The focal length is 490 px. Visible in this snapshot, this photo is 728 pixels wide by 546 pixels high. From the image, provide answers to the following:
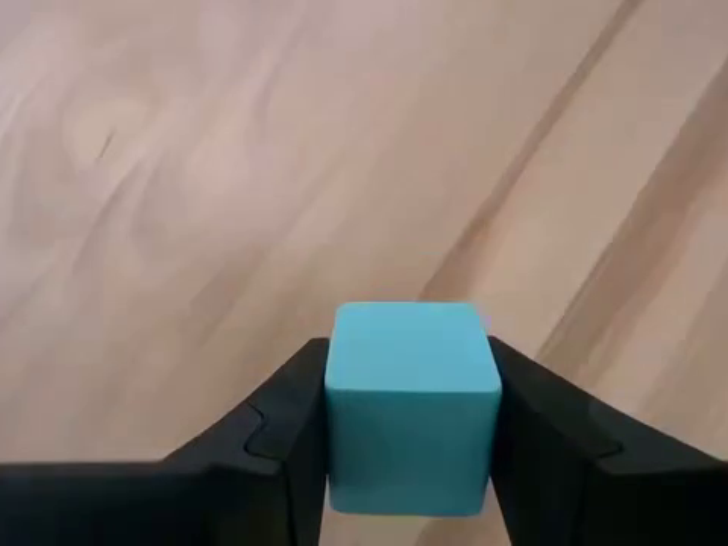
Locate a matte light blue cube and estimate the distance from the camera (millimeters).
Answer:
(408, 402), 84 millimeters

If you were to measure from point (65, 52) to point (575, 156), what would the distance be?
0.16 meters

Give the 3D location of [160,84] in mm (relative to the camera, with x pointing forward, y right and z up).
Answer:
(140, -59, 54)

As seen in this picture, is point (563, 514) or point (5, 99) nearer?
point (563, 514)

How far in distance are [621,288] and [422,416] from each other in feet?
0.41

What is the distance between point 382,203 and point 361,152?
1.7cm

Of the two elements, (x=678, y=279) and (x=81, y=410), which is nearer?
(x=81, y=410)

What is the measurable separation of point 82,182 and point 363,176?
81mm

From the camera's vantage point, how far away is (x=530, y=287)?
0.17 meters

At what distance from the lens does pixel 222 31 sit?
5.65 inches

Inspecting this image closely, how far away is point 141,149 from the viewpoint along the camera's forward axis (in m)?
0.14

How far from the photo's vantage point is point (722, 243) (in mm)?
189

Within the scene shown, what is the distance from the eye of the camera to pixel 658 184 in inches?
7.13

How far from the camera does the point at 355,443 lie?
0.285 feet

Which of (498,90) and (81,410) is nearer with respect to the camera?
(81,410)

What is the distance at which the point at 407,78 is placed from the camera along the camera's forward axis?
0.516ft

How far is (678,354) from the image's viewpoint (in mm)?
186

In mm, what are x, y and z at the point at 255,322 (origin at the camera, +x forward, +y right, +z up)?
(148, -33, -15)
